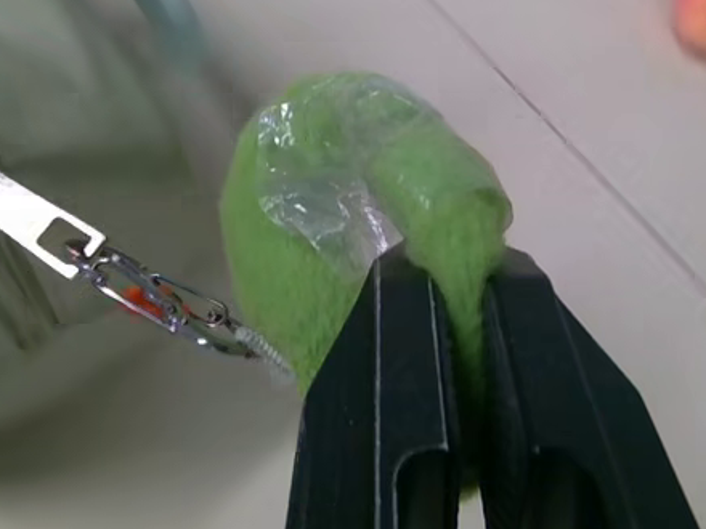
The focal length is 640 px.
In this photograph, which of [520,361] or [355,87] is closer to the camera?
[520,361]

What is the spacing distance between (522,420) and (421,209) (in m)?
0.032

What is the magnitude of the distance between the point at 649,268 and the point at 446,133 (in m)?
0.238

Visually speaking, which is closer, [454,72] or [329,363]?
[329,363]

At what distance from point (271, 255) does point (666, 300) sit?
245mm

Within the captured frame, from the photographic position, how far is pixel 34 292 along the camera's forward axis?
0.165m

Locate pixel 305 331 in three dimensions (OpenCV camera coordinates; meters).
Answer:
(-0.007, 0.010, 0.102)

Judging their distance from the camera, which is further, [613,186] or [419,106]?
[613,186]

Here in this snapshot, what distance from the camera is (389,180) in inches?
3.79

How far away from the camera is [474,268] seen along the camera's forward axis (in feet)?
0.248

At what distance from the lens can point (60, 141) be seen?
6.55 inches

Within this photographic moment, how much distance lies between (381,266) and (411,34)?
292 millimetres

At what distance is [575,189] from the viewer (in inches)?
12.33

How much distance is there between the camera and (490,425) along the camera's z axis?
2.70 inches

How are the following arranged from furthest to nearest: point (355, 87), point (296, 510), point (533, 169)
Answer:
1. point (533, 169)
2. point (355, 87)
3. point (296, 510)

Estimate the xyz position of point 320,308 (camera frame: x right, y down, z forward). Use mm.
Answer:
(-5, 7, 101)

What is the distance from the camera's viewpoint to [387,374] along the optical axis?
0.064 m

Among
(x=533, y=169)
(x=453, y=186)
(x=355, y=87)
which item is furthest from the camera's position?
(x=533, y=169)

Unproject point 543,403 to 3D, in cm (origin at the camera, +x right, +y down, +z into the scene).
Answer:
(1.9, 1.3, 6.2)

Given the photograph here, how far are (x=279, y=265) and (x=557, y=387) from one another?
0.059 m

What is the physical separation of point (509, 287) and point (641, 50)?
348mm

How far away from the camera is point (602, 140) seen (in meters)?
0.329

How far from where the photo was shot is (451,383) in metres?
0.064
